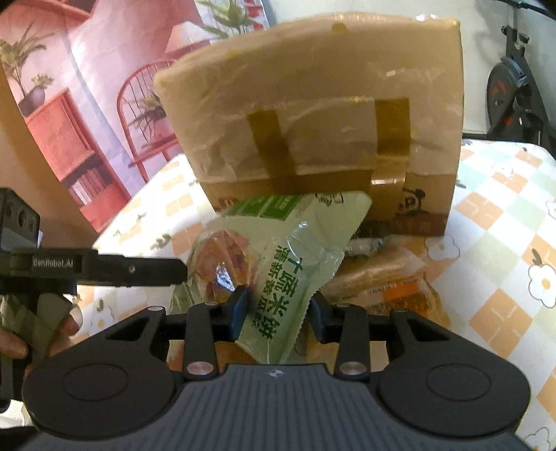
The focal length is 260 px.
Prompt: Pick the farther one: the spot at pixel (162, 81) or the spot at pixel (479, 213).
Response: The spot at pixel (479, 213)

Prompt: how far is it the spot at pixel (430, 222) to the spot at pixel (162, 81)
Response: 12.2 in

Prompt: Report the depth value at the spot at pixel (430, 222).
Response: 9.2 in

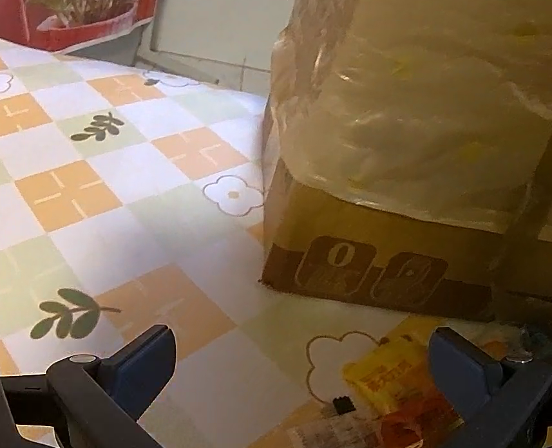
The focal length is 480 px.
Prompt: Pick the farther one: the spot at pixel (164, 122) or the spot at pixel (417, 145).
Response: The spot at pixel (164, 122)

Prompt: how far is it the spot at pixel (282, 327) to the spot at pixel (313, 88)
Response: 5.1 in

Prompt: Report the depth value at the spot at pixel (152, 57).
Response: 57.1 in

